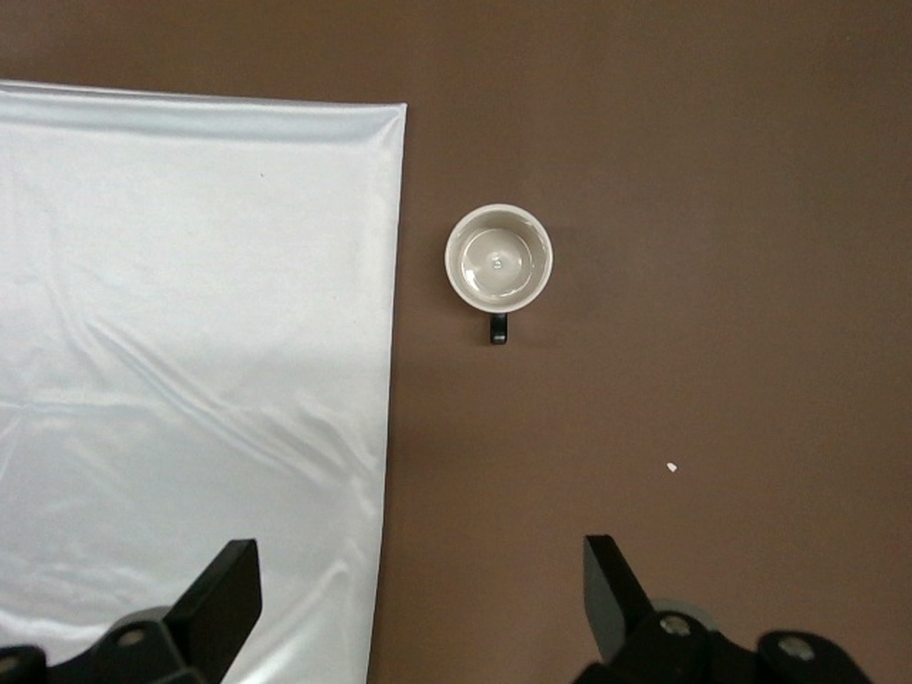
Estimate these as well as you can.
Operator: Along the approach vector, what's the offset from the TCP to the cup at (517, 257)?
Robot: 0.408 m.
Operator: Distance and direction, both horizontal and vertical, from the gripper's aim to the cup at (517, 257)?
Robot: 0.074 m to the right, 0.101 m up.
